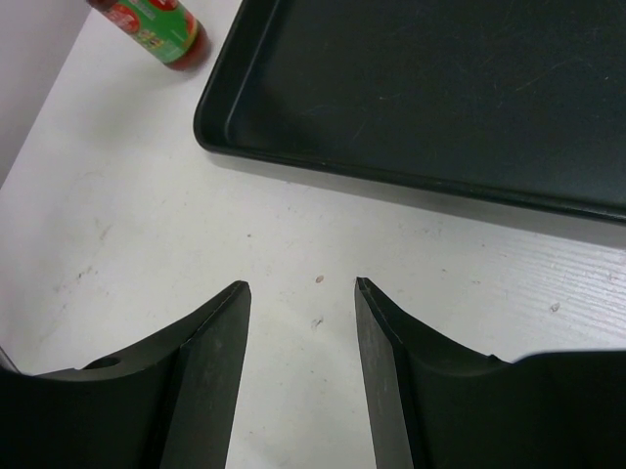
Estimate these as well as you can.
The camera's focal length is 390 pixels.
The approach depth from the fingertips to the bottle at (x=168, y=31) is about 267 mm.
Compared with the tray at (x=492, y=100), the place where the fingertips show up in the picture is lower.
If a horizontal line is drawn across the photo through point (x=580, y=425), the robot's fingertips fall above it.
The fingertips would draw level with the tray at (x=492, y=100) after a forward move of 125 mm.
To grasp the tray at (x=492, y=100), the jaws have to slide right.
